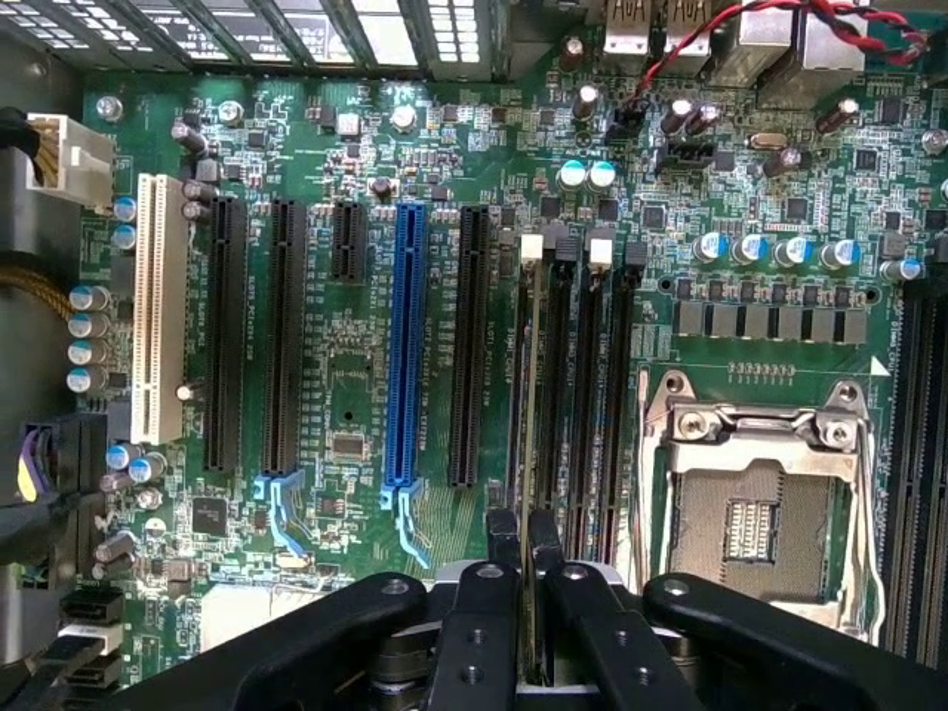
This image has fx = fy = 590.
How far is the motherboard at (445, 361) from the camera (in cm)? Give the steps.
Real span ≈ 26.9 cm
Endpoints: (77, 379), (900, 341)
Apparent span = √((900 − 77)² + (379 − 341)²) = 824 px
Depth = focal length × real span / apparent span = 590 × 26.9 / 824 = 19.3 cm
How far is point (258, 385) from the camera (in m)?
0.196
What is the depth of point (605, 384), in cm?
18.9
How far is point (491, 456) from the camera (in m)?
0.193
